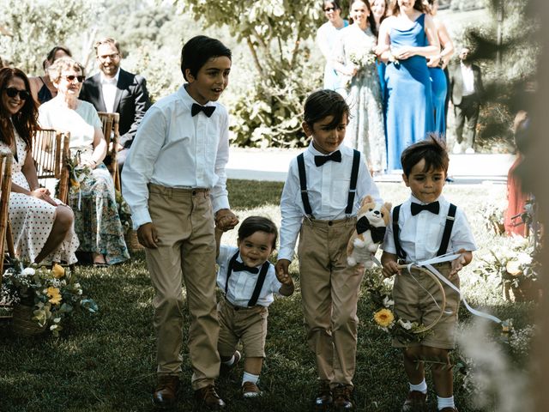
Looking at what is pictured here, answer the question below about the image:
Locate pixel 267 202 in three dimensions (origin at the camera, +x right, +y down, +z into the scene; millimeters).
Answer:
(-82, -43, 8547)

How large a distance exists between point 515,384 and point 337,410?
2225 mm

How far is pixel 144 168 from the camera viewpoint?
336 centimetres

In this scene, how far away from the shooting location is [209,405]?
133 inches

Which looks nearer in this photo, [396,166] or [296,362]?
[296,362]

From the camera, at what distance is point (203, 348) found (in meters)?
3.50

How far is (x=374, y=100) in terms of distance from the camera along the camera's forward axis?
382 inches

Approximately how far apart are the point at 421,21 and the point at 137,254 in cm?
481

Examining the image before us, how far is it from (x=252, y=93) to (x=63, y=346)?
38.2ft

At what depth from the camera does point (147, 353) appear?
4094 millimetres

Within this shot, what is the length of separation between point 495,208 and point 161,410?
4012 mm

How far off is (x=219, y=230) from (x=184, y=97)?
2.18 feet

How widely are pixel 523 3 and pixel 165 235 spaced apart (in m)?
2.68

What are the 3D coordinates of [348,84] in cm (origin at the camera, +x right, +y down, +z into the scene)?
(94, -154, 965)

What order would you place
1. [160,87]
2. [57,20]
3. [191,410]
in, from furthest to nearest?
[57,20] → [160,87] → [191,410]

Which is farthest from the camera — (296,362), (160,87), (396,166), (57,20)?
(57,20)

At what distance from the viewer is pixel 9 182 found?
407 cm

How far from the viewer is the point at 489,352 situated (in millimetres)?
1647

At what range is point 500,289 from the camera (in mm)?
4871

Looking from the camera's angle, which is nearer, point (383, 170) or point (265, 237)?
point (265, 237)

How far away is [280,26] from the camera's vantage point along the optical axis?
15.0 meters

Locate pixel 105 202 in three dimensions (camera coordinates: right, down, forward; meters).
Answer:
(-1.40, -0.02, 6.27)

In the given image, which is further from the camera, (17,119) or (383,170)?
(383,170)
